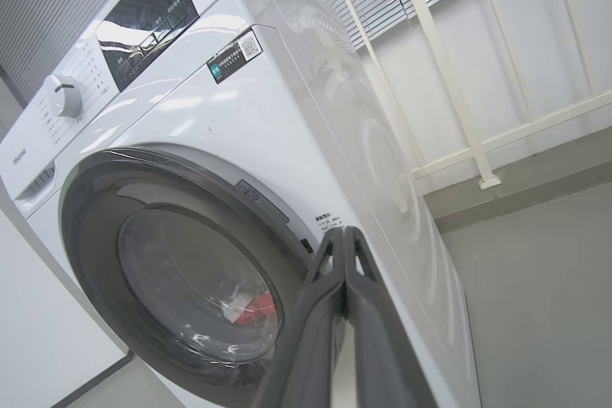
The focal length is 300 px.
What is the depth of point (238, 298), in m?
0.610
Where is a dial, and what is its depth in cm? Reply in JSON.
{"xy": [62, 95], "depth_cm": 35.4}
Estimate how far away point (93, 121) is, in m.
0.377
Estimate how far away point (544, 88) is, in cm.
110.2
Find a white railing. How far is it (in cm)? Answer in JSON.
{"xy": [476, 151], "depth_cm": 118.7}
